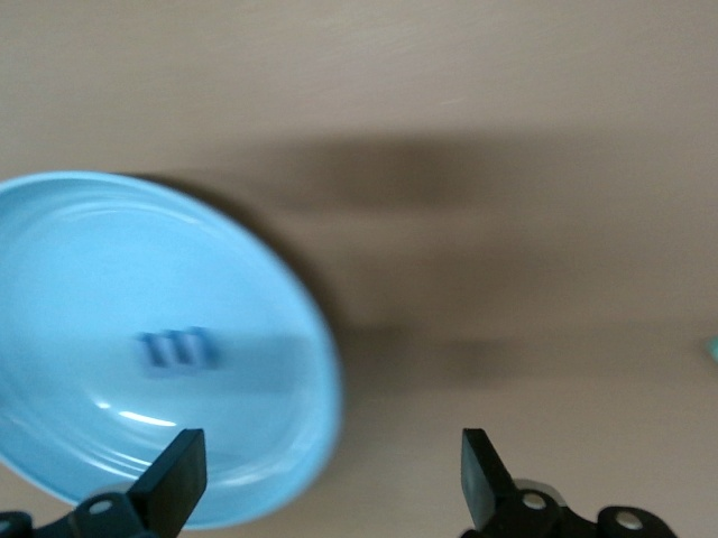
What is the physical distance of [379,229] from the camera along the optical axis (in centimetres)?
19.3

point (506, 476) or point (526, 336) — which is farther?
point (526, 336)

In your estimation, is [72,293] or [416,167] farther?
[72,293]

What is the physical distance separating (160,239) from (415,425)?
0.159 meters

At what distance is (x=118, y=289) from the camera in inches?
8.20

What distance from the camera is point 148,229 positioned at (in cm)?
19.2

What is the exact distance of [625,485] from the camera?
0.240m

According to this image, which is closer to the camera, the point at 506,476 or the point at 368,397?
the point at 506,476

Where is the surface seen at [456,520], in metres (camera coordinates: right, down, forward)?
(0.056, 0.148, 0.259)

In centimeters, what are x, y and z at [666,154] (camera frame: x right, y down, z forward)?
(12.3, -4.8, 17.4)

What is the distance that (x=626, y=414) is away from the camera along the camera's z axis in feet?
0.728

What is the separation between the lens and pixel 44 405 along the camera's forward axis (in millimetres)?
233

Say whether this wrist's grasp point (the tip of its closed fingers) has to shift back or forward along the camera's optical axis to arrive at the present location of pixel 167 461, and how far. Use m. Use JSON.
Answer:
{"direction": "back", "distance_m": 0.038}

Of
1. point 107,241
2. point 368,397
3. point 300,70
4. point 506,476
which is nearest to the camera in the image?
point 506,476

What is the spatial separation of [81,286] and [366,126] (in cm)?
15.6

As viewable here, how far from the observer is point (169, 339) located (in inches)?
8.46

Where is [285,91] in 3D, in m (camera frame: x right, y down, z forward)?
(-0.031, -0.074, 0.174)

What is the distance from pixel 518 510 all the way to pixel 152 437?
0.212 meters

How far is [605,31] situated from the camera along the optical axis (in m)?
0.159

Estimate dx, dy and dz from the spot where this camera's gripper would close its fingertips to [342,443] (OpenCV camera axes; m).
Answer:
(-0.001, 0.032, 0.078)

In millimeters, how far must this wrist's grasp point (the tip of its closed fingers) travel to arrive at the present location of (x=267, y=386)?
68

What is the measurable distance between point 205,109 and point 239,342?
0.107 metres

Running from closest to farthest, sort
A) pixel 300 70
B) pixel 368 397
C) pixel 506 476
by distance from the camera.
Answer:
pixel 506 476 → pixel 300 70 → pixel 368 397

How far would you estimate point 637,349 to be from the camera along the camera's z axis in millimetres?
208

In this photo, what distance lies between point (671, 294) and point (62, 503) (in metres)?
0.370

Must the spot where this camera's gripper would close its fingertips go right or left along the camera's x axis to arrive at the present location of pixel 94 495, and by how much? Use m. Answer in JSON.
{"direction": "left", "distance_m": 0.055}
